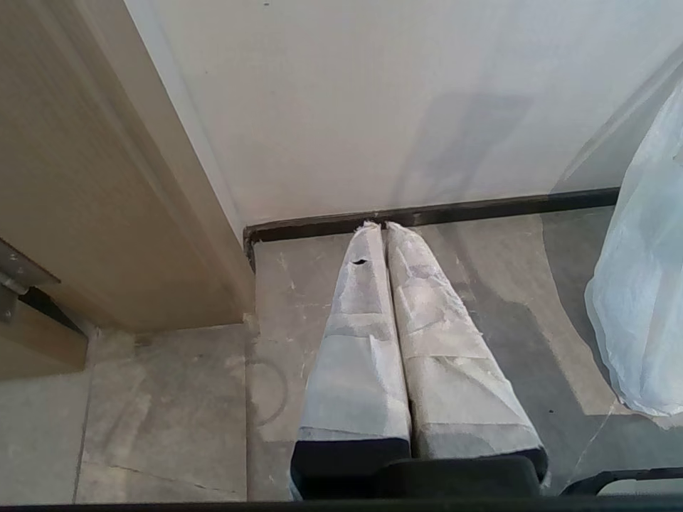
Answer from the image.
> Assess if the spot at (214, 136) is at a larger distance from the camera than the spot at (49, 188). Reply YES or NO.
YES.
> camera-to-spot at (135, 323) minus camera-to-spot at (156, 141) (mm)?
316 millimeters, approximately.
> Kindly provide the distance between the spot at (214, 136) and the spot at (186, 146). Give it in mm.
That's roughly 134 millimeters.
